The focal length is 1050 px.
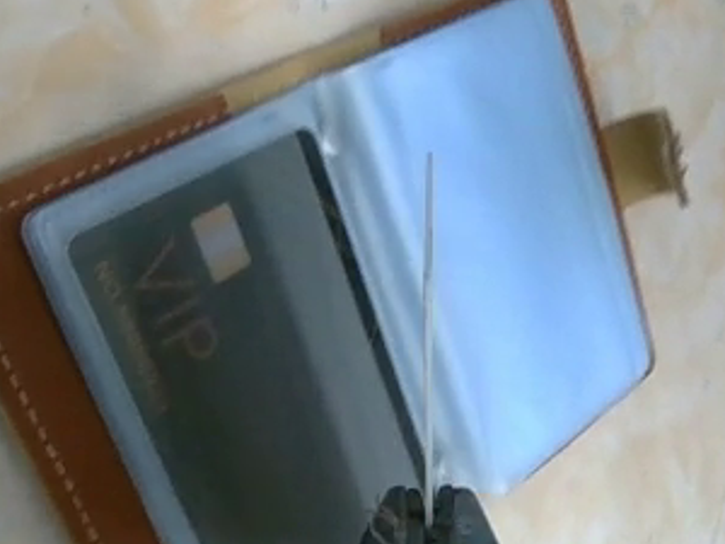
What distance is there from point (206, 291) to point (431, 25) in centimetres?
8.0

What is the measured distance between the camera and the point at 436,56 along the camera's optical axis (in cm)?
21.2

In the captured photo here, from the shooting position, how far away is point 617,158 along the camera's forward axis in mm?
255

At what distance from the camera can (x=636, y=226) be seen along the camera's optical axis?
28.5cm

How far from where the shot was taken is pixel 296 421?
182 mm

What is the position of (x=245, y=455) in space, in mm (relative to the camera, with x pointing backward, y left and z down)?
(-173, 19, 31)

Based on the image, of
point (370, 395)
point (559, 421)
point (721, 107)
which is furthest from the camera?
point (721, 107)

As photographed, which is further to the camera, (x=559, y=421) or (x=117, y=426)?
(x=559, y=421)

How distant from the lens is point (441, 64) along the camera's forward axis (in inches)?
8.37

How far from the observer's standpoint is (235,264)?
0.174 m

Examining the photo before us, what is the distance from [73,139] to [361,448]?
0.241 feet

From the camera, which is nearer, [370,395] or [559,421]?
[370,395]

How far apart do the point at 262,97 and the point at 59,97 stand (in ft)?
0.128

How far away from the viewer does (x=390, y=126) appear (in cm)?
20.4

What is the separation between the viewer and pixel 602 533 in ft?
0.879

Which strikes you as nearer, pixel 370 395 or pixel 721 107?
pixel 370 395

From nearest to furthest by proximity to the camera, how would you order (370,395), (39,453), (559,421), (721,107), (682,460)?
(39,453) → (370,395) → (559,421) → (682,460) → (721,107)

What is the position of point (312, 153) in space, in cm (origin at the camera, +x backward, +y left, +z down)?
(-18.7, 0.8, -2.0)

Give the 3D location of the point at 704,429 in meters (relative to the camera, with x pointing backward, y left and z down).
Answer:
(-0.310, -0.105, 0.048)

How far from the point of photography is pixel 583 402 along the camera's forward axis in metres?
0.239

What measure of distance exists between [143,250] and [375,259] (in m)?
0.051

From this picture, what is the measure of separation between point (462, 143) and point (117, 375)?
9.2 cm
